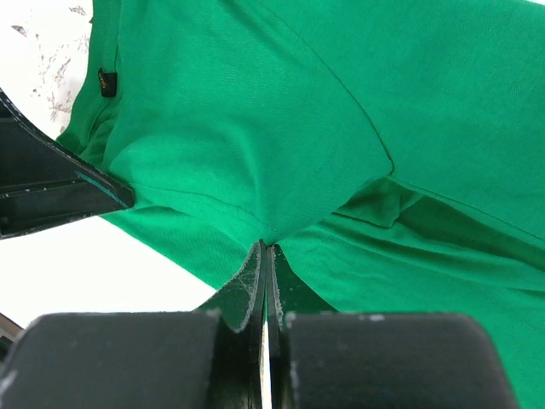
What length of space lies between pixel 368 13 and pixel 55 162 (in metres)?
0.192

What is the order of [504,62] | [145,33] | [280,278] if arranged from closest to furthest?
[280,278] → [504,62] → [145,33]

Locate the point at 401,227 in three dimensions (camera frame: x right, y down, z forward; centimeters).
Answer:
(7.0, 1.2, 17.8)

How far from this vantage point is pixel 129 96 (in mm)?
224

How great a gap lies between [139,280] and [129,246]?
0.029 metres

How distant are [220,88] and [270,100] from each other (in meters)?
0.034

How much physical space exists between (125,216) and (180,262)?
5.7 cm

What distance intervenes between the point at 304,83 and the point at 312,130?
2.7cm

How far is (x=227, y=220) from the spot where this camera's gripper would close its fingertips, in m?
0.063

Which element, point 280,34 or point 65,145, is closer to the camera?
point 280,34

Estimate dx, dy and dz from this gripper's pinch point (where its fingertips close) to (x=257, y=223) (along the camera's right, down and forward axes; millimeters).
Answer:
(-6, -10, 45)

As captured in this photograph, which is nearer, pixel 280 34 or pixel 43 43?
pixel 280 34

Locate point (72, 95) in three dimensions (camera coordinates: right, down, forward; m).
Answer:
(-0.155, -0.086, 0.258)

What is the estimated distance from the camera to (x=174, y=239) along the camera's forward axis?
0.242 meters

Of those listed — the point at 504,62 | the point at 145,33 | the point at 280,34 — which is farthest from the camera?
the point at 145,33

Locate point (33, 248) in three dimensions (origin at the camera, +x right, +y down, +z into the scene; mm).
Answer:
(-224, 41, 310)

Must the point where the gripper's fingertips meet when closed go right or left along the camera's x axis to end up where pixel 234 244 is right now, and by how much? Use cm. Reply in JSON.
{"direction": "left", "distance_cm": 2.3}

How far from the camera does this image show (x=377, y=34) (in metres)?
0.167

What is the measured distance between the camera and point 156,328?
1.32 inches

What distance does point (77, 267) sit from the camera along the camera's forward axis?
29.3cm

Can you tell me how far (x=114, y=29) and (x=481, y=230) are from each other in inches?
10.27

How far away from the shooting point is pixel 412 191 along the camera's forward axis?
0.579 ft

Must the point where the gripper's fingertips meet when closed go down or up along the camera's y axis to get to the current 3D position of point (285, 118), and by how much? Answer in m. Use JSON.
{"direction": "up", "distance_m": 0.070}

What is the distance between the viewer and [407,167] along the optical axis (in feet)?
0.563

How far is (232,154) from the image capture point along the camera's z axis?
0.641ft

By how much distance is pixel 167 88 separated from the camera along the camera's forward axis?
0.214m

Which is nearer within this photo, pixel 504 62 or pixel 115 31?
pixel 504 62
